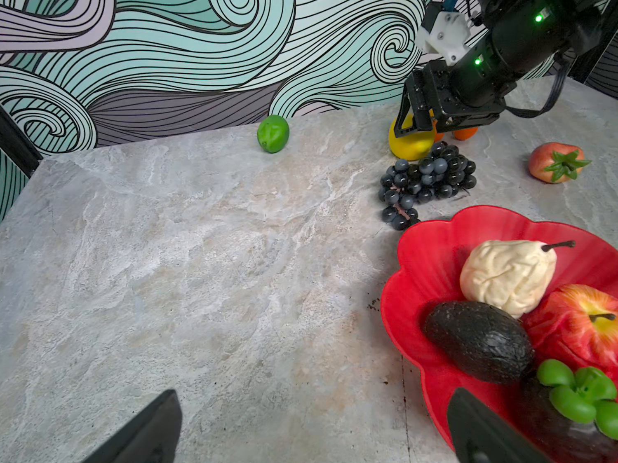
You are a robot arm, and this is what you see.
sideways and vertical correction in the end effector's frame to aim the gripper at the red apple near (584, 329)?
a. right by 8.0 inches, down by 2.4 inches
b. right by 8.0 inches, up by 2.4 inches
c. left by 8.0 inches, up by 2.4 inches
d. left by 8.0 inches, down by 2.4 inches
a
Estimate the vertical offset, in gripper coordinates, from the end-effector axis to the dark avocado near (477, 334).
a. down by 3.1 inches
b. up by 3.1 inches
a
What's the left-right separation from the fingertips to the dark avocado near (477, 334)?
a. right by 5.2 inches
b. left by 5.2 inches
a
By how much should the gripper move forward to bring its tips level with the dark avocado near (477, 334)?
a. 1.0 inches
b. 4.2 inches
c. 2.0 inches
b
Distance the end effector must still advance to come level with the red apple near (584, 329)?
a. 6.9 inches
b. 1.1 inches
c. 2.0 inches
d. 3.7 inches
d
